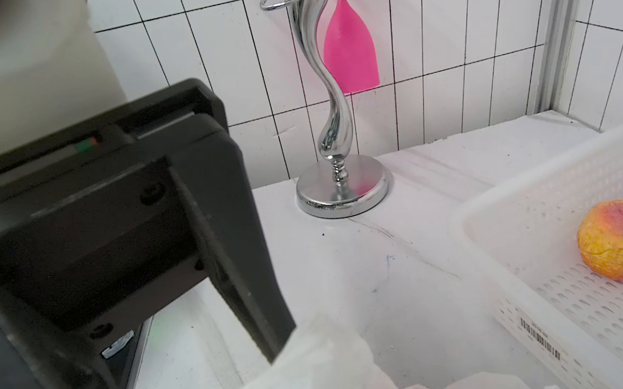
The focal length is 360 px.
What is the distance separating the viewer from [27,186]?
0.086m

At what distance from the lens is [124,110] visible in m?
0.100

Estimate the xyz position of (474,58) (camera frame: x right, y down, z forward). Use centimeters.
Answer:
(30.3, -23.2, 65.4)

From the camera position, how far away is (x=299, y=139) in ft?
2.249

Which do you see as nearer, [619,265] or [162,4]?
[619,265]

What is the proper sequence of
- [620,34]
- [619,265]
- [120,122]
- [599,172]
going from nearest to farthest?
[120,122]
[619,265]
[599,172]
[620,34]

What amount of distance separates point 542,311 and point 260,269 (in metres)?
0.228

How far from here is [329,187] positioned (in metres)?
0.583

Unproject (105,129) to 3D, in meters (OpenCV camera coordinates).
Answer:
(-0.050, -0.015, 0.096)

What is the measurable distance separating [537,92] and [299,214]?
21.25 inches

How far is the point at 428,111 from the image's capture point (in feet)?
2.261

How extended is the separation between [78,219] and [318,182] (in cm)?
51.8

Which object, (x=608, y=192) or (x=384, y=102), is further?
(x=384, y=102)

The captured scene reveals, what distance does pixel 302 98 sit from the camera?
65.1 centimetres

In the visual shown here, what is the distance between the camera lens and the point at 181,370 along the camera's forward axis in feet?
1.240

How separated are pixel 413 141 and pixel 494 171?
18.5cm

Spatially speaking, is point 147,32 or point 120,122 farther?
point 147,32

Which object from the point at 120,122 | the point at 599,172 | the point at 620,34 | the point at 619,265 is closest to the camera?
the point at 120,122

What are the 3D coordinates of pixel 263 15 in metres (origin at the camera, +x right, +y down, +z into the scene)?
(-0.070, -0.256, 0.587)

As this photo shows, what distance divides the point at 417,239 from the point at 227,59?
0.400 metres

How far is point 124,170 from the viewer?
0.297 ft

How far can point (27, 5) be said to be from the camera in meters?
0.064
